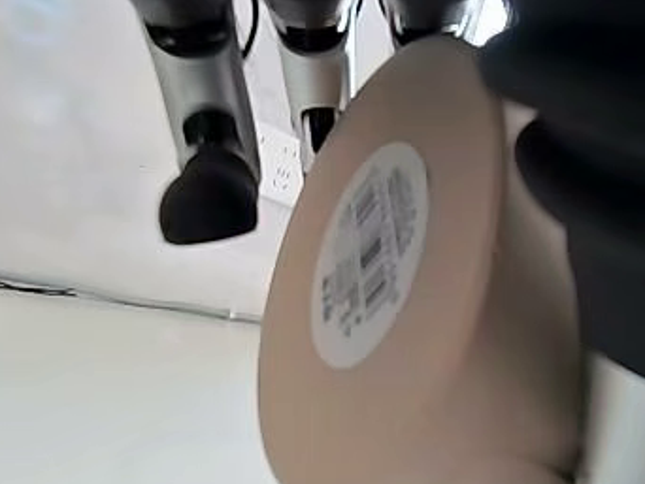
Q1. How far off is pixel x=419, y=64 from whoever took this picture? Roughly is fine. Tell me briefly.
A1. About 4 inches from the camera.

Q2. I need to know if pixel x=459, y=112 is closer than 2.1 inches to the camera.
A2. Nope

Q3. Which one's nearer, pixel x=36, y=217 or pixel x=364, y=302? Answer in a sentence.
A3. Pixel x=364, y=302 sits closer.

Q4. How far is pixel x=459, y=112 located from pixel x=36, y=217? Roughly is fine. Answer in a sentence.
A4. They're about 22 inches apart.

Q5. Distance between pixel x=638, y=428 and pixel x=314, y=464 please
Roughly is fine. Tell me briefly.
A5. Somewhere around 2 inches.

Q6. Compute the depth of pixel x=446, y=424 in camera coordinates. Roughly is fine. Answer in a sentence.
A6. I'd say 3 inches.

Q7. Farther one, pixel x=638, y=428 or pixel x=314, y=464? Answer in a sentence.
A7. Pixel x=314, y=464 is farther.

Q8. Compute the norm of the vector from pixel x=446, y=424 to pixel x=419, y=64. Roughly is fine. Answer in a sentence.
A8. They're about 3 inches apart.

